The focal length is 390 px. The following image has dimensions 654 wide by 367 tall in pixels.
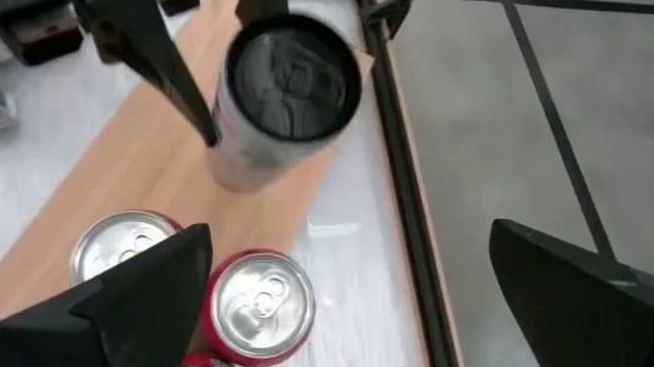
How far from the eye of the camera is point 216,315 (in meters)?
0.204

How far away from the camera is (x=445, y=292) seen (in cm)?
40.9

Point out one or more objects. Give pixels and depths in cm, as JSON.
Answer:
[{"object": "board", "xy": [131, 161], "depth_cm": 33.3}]

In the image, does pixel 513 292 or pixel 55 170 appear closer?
pixel 513 292

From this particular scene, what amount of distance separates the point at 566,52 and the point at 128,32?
2.112m

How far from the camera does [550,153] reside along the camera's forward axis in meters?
1.609

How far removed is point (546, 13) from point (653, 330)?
2.246 meters

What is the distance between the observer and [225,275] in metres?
0.212

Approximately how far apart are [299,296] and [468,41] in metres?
1.750

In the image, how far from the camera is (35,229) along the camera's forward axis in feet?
0.966

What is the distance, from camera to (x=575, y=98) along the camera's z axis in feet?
5.747

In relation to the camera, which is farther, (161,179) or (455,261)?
(455,261)

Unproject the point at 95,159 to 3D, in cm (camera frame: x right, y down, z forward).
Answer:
(-19.7, -2.0, 32.5)

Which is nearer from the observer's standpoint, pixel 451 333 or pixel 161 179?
pixel 161 179

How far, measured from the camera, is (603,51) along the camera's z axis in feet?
6.268

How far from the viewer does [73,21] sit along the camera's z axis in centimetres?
17.8

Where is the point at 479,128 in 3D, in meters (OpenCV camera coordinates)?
(0.594, -0.213, 1.556)

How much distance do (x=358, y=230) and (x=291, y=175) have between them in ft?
0.329
